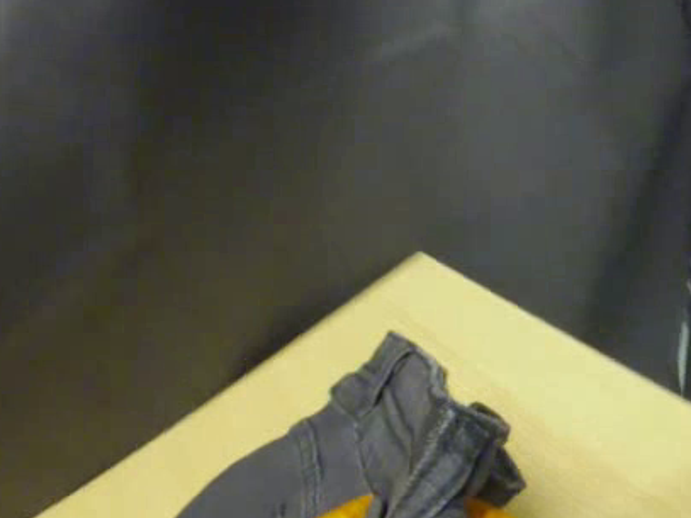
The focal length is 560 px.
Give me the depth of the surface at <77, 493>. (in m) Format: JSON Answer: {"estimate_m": 0.32}
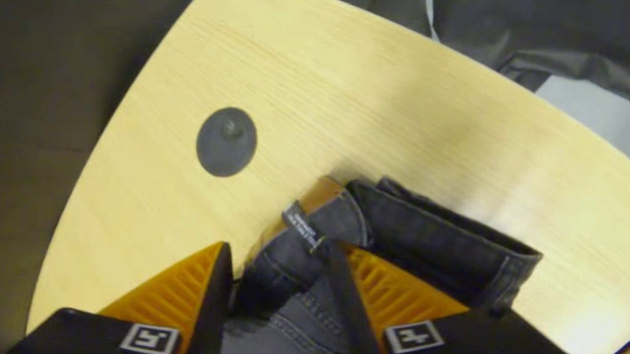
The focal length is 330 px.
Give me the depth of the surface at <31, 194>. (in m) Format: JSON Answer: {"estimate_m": 0.26}
